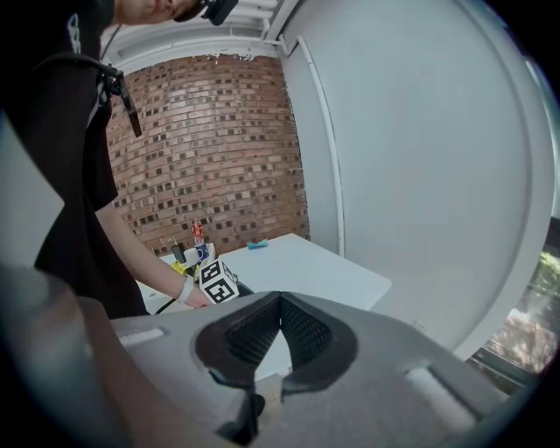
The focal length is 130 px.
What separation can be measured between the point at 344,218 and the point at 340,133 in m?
0.525

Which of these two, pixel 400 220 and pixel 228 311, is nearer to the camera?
pixel 228 311

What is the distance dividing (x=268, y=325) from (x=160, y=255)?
114.3 cm

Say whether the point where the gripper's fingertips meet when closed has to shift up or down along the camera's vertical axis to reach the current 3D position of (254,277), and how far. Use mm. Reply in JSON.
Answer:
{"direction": "down", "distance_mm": 204}

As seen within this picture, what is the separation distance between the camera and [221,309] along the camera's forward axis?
0.072m

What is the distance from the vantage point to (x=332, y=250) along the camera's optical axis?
3.288 feet

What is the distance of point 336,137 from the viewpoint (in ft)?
2.268

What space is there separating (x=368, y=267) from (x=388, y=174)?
54.0cm

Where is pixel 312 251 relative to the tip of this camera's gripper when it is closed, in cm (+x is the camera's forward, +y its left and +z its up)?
(64.1, -18.8, -11.0)

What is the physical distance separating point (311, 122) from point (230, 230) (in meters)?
1.009

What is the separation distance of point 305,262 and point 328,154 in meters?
0.692

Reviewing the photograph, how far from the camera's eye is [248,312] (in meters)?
0.073

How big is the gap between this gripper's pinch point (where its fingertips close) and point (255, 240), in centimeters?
98.0

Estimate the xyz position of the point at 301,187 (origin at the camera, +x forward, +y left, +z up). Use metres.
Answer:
(1.130, -0.175, 0.312)

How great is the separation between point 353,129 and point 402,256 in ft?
2.276

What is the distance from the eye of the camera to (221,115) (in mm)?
773

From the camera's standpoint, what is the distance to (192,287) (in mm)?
251

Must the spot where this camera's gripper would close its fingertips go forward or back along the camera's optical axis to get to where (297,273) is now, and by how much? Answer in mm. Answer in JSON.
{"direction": "forward", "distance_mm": 476}

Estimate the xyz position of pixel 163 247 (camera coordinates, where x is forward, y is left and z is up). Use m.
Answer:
(0.778, 0.868, -0.175)

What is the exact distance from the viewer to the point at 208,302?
10.53 inches

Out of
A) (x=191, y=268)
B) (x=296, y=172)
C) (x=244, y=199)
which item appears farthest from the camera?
(x=296, y=172)

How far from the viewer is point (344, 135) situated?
0.636 m

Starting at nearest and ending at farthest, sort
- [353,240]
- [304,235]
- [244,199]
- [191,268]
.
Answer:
1. [191,268]
2. [353,240]
3. [244,199]
4. [304,235]

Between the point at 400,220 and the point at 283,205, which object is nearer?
the point at 400,220

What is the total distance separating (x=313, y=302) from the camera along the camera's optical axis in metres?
0.082

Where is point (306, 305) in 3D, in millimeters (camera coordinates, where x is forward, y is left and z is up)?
(77, -16, -53)

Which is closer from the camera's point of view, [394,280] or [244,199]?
[394,280]
